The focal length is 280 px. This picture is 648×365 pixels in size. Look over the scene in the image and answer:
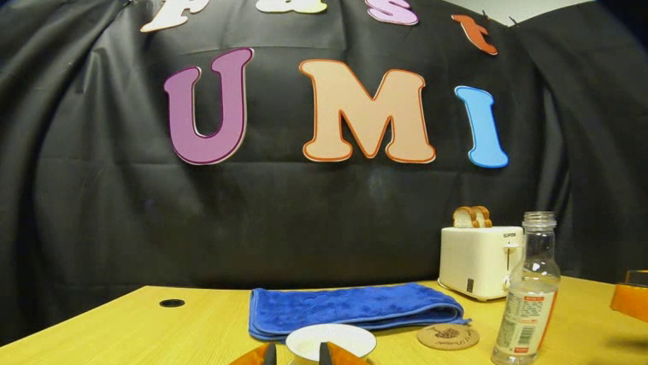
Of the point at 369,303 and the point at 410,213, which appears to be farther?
the point at 410,213

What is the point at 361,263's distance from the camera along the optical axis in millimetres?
631

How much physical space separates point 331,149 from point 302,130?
0.282ft

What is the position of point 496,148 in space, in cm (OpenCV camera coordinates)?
(52.5, -14.2, 71.6)

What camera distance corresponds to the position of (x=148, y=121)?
1.970 feet

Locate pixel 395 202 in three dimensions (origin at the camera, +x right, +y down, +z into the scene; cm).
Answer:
(17.5, 5.0, 65.1)

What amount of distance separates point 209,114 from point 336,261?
0.514m

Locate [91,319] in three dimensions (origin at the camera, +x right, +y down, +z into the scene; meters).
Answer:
(-0.390, 0.241, 0.276)

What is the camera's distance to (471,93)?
743 mm

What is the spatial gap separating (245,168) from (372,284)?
0.445 m

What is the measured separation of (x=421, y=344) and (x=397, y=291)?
162 millimetres

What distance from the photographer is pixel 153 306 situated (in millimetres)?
401

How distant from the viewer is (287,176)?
24.52 inches

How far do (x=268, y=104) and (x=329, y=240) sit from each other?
40.3 centimetres

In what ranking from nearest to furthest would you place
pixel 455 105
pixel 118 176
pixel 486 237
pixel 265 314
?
pixel 265 314, pixel 486 237, pixel 118 176, pixel 455 105

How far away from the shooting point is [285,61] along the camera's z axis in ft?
2.218

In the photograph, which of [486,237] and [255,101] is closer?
[486,237]

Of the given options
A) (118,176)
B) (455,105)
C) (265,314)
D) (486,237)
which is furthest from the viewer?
(455,105)

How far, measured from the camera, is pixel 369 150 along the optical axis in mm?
655

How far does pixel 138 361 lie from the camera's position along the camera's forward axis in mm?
192

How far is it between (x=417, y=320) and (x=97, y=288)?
71.5cm

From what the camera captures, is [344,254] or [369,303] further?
[344,254]

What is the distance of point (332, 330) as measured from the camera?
0.794 ft
